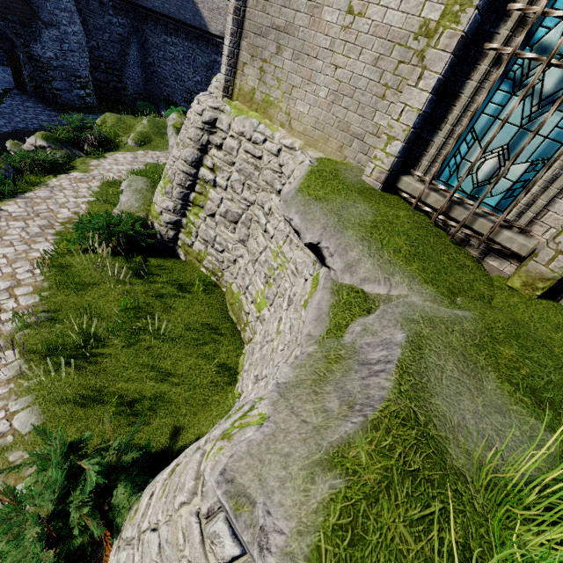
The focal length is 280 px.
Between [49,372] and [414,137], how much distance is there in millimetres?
7931

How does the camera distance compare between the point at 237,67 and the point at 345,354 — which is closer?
the point at 345,354

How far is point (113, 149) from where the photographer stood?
49.6 ft

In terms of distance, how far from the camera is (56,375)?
5.32 m

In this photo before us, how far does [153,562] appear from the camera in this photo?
96.5 inches

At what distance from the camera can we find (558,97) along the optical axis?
380 centimetres

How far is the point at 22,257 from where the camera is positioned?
7.20m

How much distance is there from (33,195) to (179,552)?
1221cm

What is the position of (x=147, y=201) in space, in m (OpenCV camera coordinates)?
(-4.37, -2.62, 9.18)

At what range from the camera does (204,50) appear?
26266 millimetres

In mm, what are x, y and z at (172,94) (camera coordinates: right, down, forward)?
(-11204, -19279, 29031)

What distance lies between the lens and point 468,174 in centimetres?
442

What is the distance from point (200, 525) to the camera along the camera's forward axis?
81.0 inches

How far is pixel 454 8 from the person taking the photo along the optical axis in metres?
3.79

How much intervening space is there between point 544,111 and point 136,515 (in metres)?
7.37

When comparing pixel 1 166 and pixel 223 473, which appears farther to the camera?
pixel 1 166

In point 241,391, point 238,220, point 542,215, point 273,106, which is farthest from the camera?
point 238,220

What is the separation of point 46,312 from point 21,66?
28.3 m

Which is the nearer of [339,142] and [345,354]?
[345,354]

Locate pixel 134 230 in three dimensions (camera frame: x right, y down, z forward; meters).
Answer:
(-4.38, -1.53, 8.38)

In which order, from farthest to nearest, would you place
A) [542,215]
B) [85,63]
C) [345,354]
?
[85,63]
[542,215]
[345,354]

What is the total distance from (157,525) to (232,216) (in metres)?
6.39

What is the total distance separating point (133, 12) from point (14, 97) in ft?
42.3
